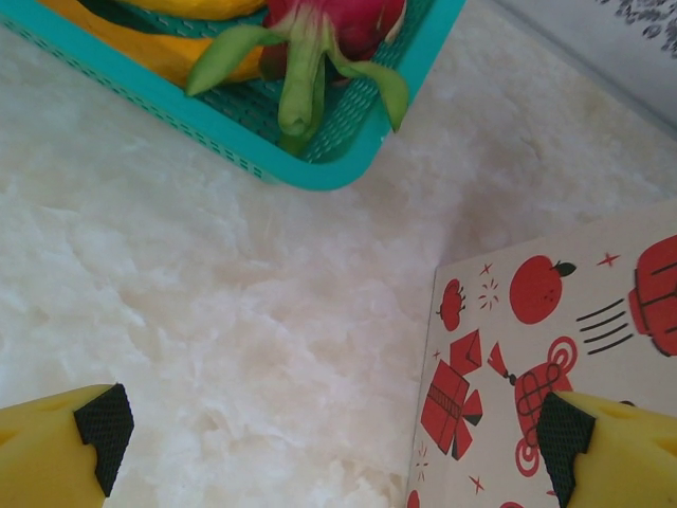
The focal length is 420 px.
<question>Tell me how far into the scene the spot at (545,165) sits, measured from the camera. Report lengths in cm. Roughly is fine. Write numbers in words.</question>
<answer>thirty-eight centimetres</answer>
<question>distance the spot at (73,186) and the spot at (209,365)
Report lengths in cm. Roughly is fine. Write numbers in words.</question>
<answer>fifteen centimetres</answer>
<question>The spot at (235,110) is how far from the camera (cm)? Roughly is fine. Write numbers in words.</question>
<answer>thirty-one centimetres</answer>
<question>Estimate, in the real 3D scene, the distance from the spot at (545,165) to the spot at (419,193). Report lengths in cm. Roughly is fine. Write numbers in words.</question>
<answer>fourteen centimetres</answer>
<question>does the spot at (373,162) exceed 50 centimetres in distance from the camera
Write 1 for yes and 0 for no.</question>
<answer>0</answer>
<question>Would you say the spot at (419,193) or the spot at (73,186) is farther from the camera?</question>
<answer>the spot at (419,193)</answer>
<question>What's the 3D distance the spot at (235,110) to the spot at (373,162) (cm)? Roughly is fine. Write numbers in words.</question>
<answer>eleven centimetres</answer>
